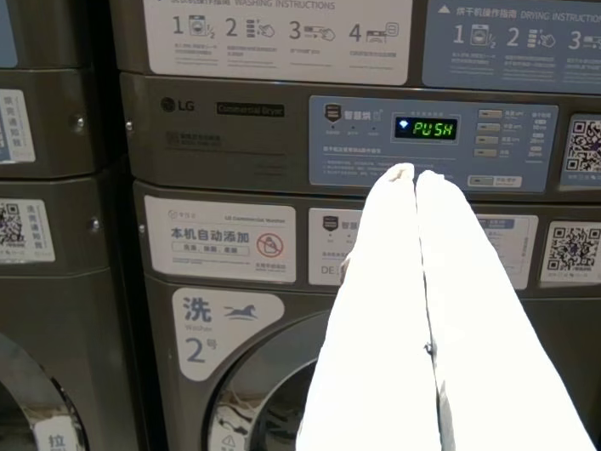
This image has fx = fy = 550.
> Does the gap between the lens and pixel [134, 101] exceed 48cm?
Yes
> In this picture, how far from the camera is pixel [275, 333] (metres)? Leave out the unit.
0.762
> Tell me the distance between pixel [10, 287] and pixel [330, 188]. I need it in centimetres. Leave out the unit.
45.0
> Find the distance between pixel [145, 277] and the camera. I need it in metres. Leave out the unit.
0.769
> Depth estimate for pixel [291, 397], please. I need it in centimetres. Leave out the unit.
81.4
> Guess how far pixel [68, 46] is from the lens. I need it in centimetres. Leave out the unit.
66.9
